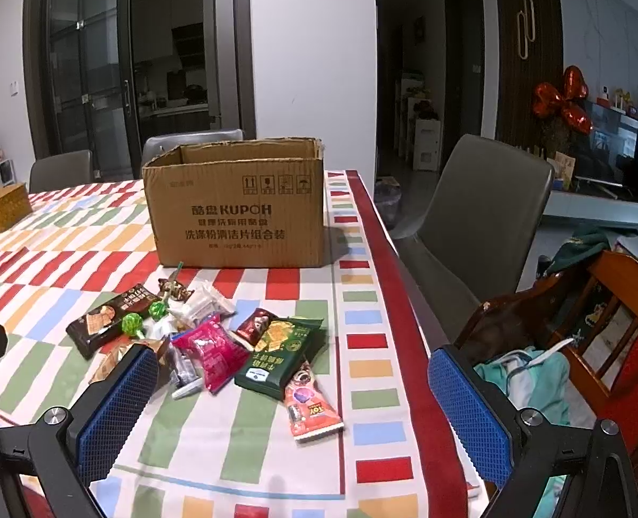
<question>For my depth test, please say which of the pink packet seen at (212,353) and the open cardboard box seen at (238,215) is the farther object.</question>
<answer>The open cardboard box</answer>
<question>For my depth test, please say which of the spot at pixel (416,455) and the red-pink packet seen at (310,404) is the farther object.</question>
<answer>The red-pink packet seen at (310,404)</answer>
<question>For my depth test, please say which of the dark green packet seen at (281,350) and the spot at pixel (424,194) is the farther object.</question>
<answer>The spot at pixel (424,194)</answer>
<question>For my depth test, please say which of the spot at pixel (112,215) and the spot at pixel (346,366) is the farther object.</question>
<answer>The spot at pixel (112,215)</answer>
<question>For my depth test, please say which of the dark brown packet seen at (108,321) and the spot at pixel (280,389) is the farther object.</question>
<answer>The dark brown packet seen at (108,321)</answer>
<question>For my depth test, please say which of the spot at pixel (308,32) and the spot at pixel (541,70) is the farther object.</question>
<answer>The spot at pixel (541,70)</answer>
